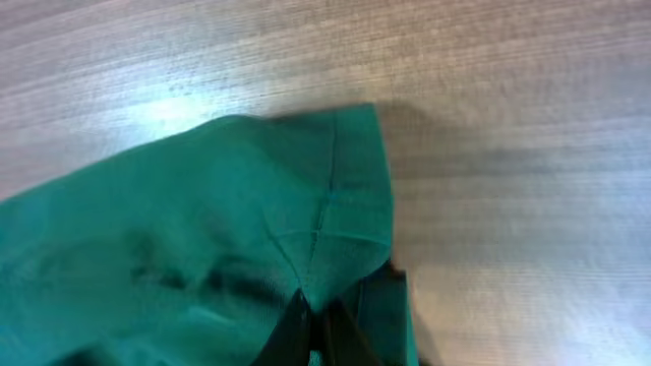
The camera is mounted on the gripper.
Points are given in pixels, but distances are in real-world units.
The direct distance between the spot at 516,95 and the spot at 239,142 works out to 6.3 inches.
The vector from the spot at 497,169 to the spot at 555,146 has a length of 1.2 inches.
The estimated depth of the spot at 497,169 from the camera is 7.1 inches.
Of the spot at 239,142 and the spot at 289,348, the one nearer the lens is the spot at 289,348.
